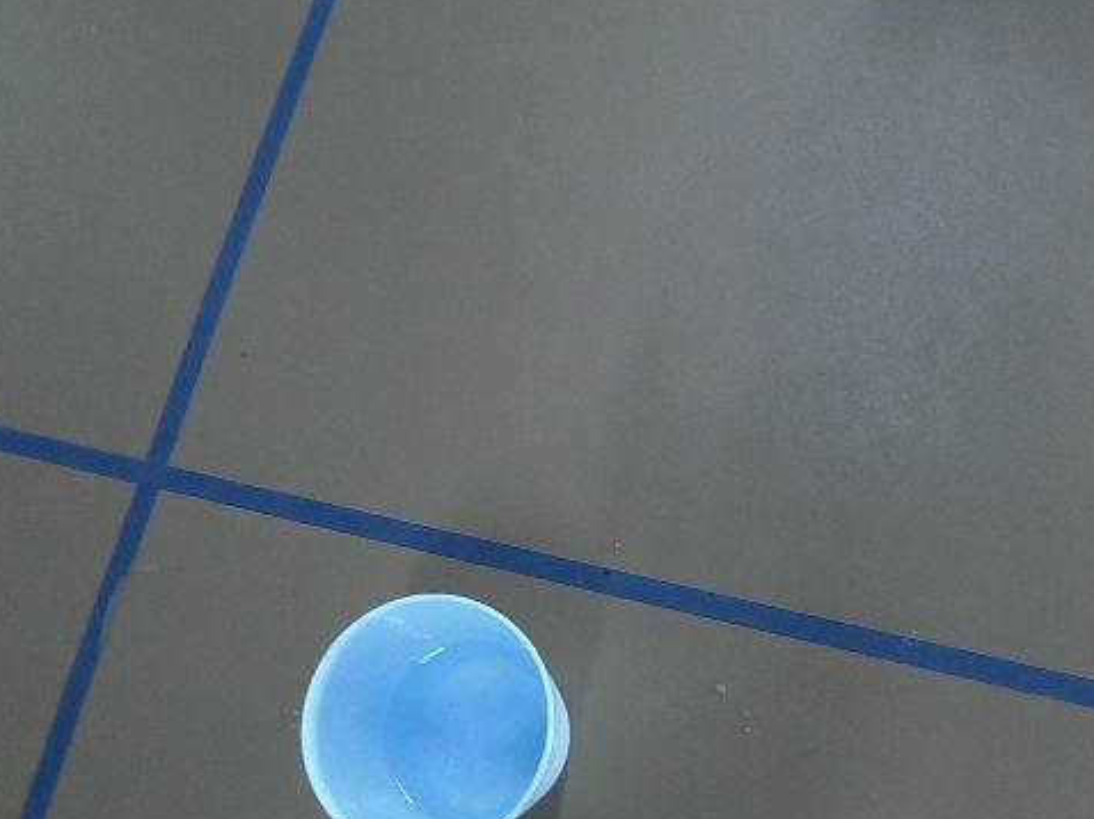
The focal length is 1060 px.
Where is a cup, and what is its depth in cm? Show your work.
Pixel: (433, 708)
Edges: (326, 807), (530, 644)
Apparent size = √((530 - 326)² + (807 - 644)²) = 261 px
Actual size ≈ 9.5 cm
Depth = focal length × actual size / apparent size = 1060 × 9.5 / 261 = 38.6 cm
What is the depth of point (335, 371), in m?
0.45
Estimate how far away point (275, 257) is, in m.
0.46
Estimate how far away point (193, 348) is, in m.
0.46
